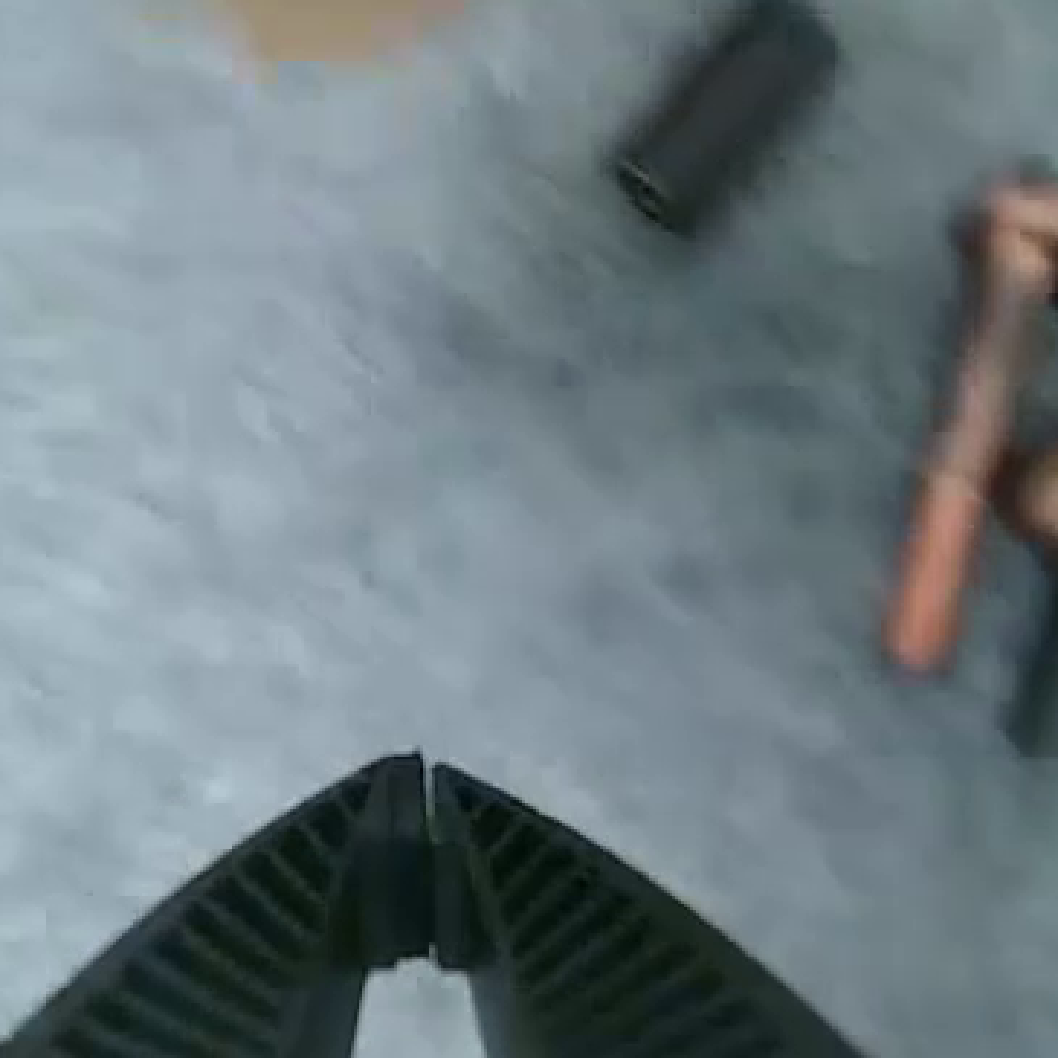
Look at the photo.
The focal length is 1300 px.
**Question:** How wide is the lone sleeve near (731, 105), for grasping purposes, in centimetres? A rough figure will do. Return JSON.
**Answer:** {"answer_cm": 2}

